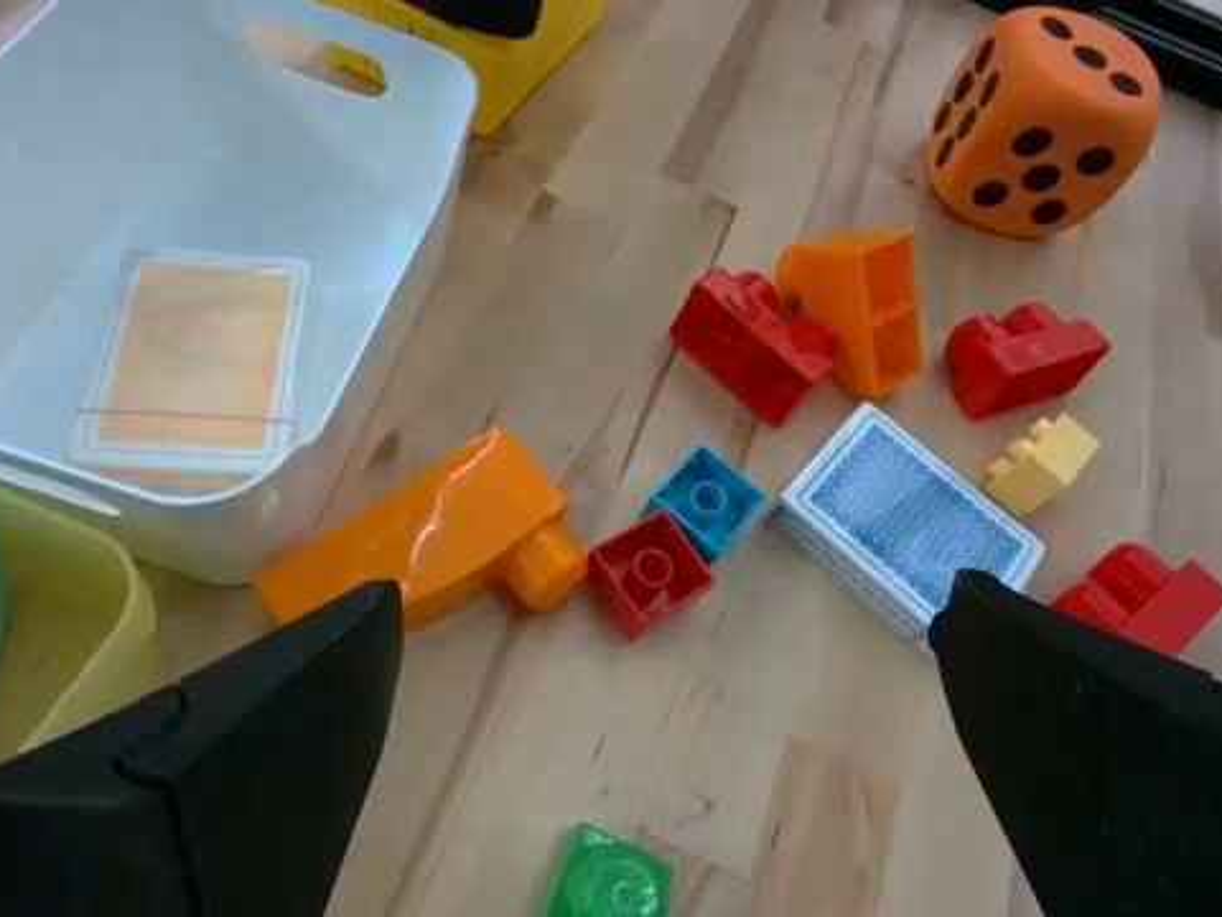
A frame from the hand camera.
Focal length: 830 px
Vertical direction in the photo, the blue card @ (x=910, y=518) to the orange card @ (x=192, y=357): up.
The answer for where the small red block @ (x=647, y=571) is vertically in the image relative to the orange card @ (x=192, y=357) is down.
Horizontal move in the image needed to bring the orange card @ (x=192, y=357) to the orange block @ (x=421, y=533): right.
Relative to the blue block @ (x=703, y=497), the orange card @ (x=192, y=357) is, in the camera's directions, 18 cm to the left, 5 cm up and 2 cm back.
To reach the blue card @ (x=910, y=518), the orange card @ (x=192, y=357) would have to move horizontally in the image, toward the right.
